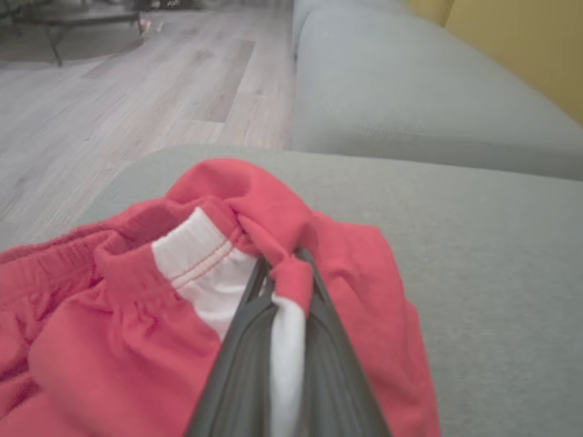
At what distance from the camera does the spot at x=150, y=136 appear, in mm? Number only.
1050

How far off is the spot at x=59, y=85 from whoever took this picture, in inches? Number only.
50.2

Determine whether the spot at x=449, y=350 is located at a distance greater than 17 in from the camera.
no

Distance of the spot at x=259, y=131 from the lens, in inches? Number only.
45.1

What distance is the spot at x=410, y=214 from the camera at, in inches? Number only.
10.7

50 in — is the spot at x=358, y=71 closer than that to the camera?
yes

